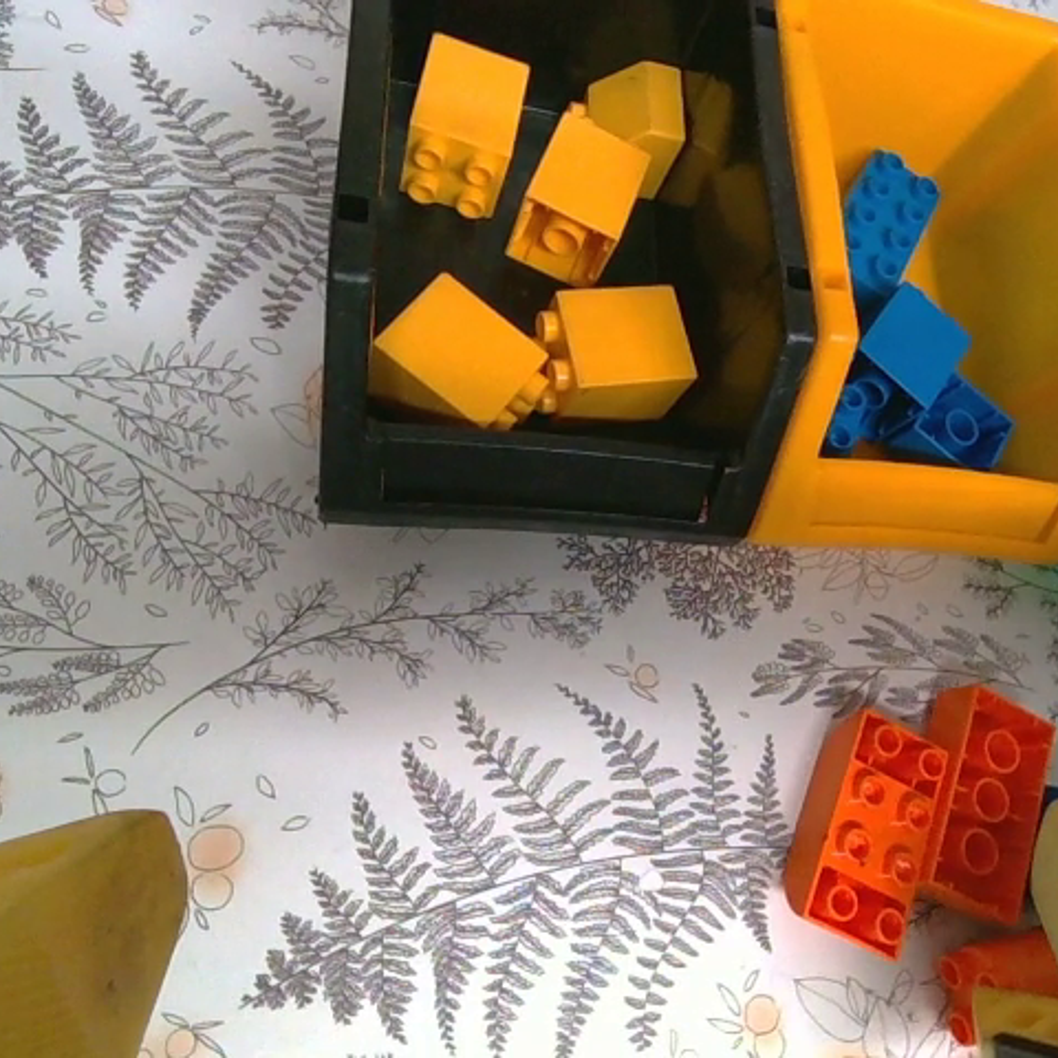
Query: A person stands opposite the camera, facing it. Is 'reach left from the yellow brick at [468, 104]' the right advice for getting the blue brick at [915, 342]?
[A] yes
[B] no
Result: [A] yes
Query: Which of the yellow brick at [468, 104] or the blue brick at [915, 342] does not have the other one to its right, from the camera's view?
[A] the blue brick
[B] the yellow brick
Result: [A] the blue brick
